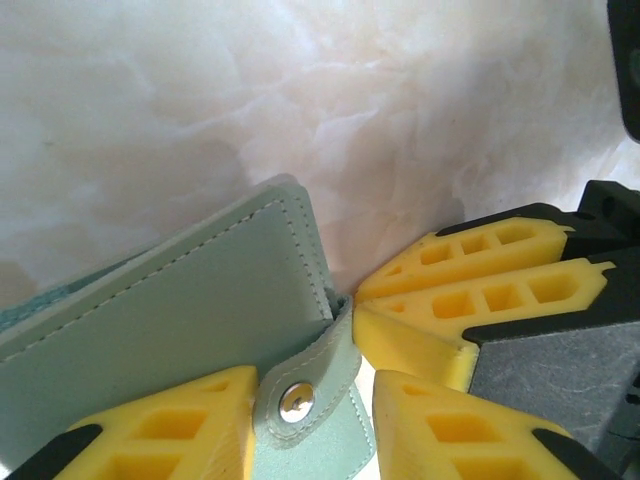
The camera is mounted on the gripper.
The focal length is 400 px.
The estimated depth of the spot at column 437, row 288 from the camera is 0.108 m.
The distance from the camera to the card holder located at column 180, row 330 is 0.080 m.
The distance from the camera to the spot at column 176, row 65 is 0.079 m.
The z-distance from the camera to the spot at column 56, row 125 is 0.071 m.
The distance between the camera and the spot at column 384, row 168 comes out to 0.119 m.
